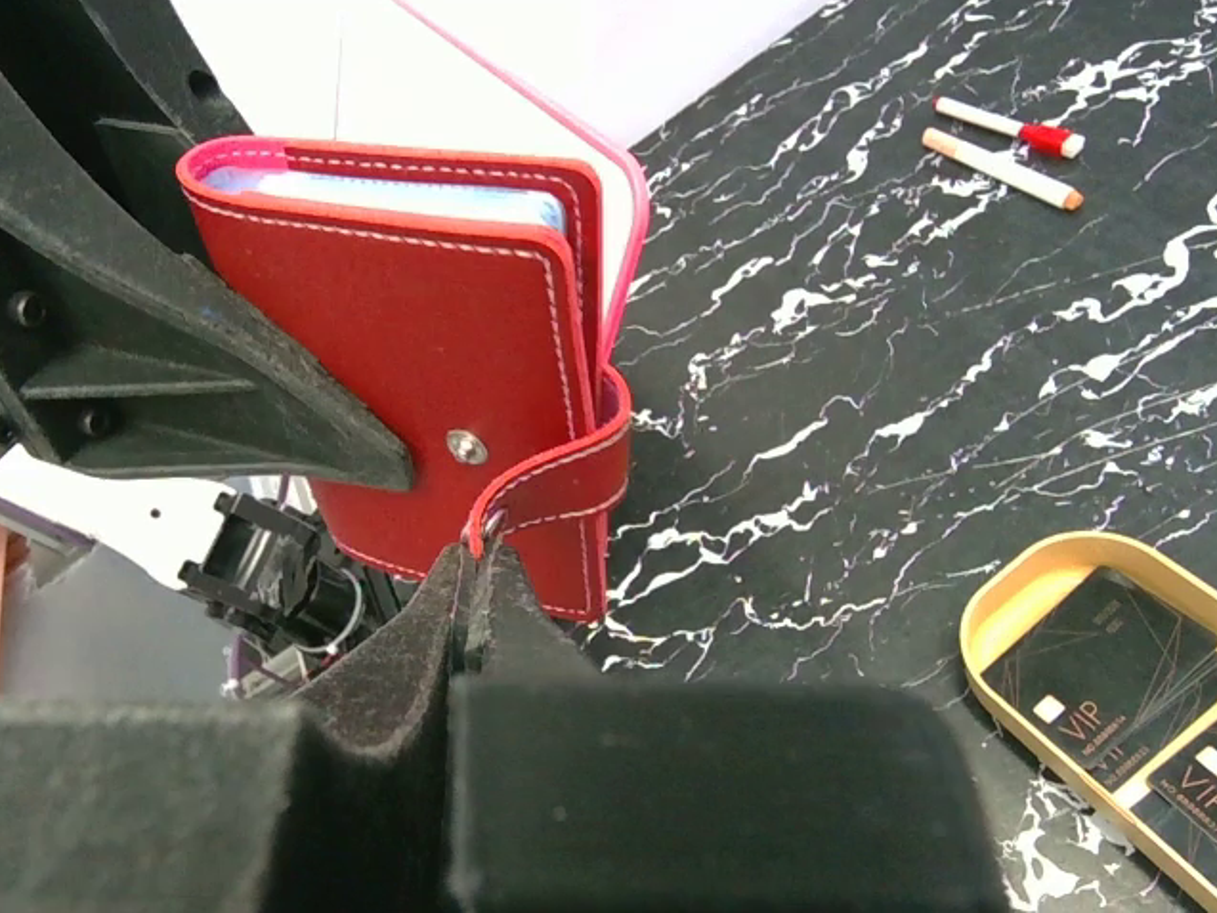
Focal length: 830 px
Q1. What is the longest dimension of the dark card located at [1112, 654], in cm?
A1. 8.2 centimetres.

